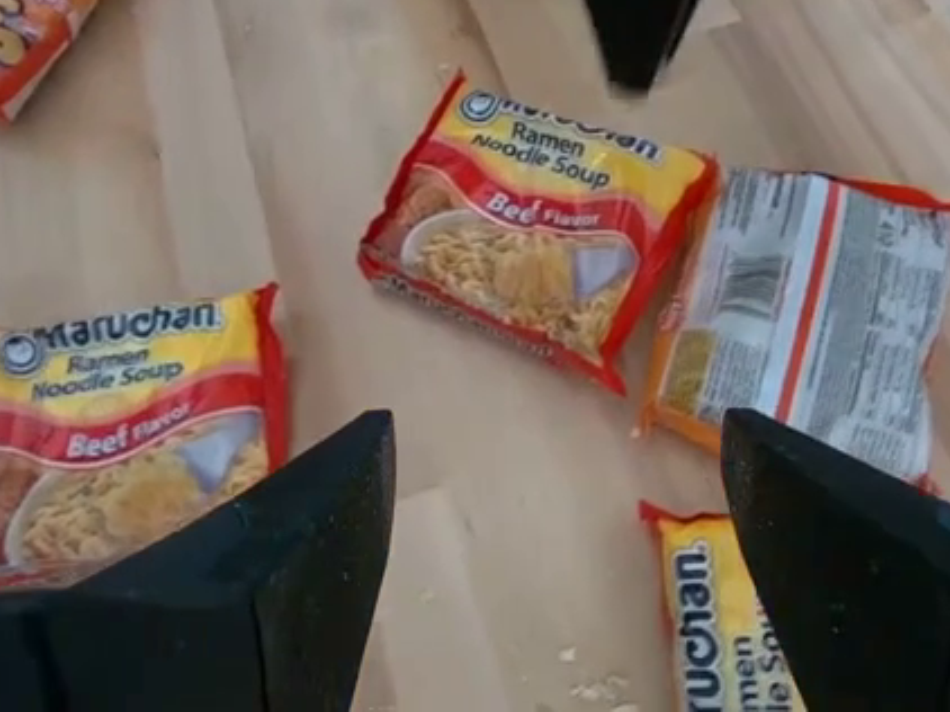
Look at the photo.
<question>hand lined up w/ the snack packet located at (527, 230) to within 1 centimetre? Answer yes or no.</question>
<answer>No</answer>
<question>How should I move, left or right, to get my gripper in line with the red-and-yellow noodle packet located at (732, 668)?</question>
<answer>right</answer>
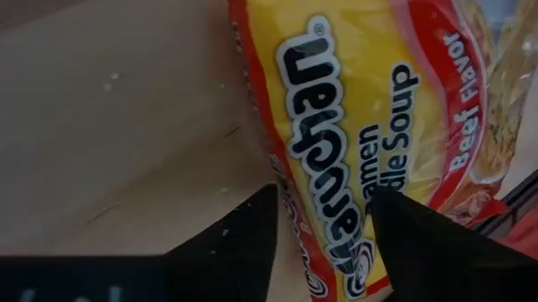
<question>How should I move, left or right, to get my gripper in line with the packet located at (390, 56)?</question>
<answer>right</answer>
